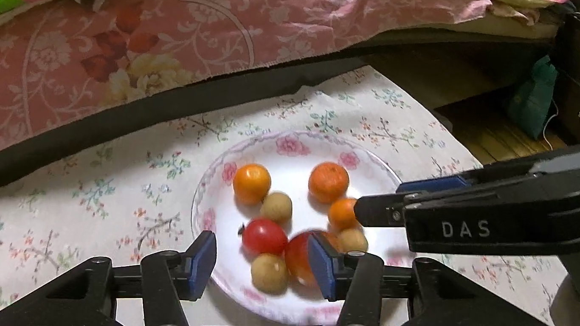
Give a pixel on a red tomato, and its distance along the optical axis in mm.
(265, 237), 226 millimeters

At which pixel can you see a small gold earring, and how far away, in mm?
There isn't a small gold earring in this view.

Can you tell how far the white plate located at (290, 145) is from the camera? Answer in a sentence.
I'd say 301 millimeters.

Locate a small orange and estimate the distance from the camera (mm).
(251, 184), 254 millimeters

